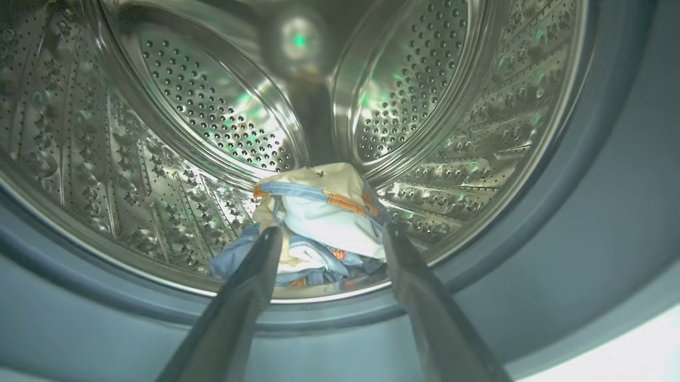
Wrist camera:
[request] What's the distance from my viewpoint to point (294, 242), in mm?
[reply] approximately 234 mm
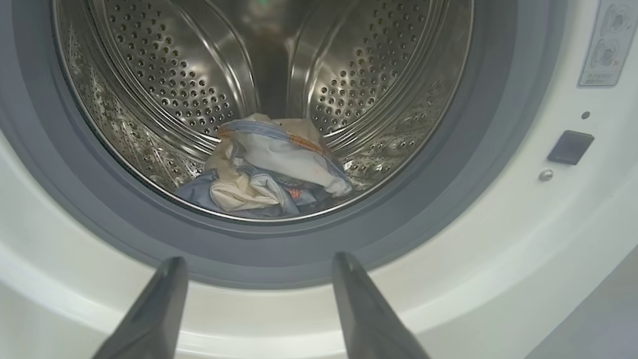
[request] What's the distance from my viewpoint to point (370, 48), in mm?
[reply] approximately 520 mm
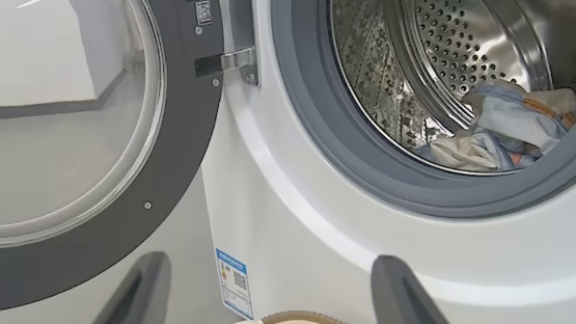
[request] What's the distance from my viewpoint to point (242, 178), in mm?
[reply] approximately 604 mm
